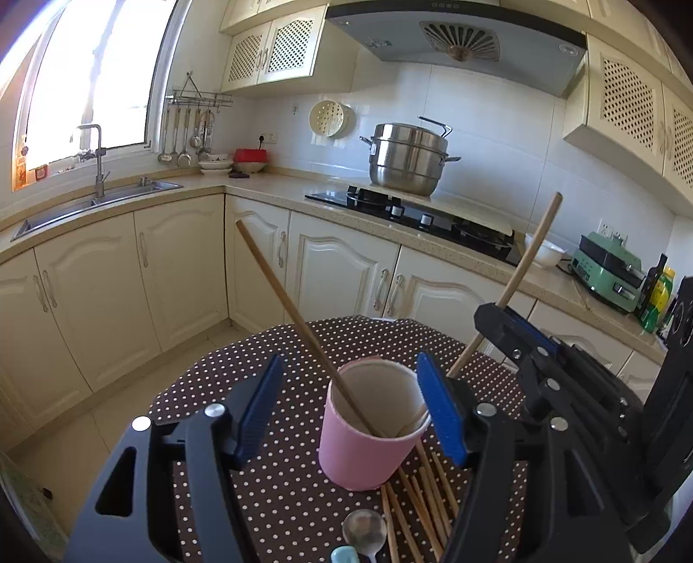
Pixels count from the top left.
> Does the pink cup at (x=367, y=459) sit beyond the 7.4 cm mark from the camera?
Yes.
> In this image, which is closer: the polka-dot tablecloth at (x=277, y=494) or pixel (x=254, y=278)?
I'd say the polka-dot tablecloth at (x=277, y=494).
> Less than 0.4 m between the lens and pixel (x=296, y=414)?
Yes.
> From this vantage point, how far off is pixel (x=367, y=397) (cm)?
Maybe 21 cm.
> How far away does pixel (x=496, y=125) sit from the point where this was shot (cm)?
86 cm, roughly.
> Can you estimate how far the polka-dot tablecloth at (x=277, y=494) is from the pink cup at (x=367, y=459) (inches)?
About 4 in apart.
